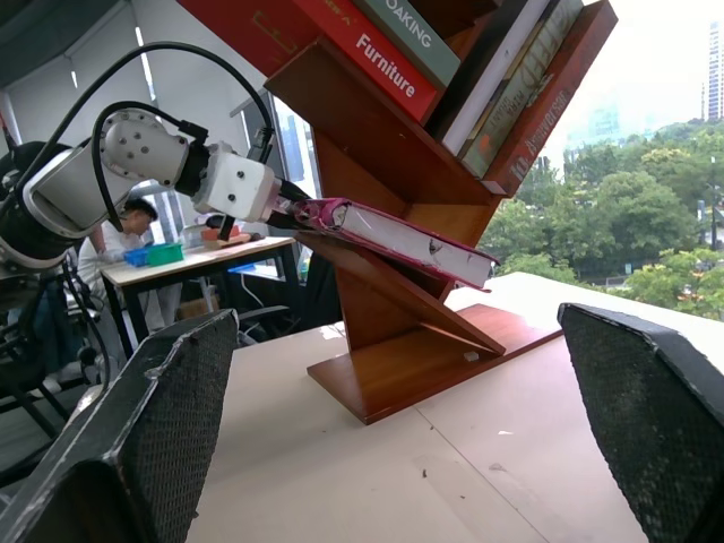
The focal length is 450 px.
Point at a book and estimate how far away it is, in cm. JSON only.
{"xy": [592, 28], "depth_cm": 45.7}
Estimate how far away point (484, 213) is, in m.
0.502
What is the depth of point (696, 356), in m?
0.067
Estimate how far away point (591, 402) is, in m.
0.088
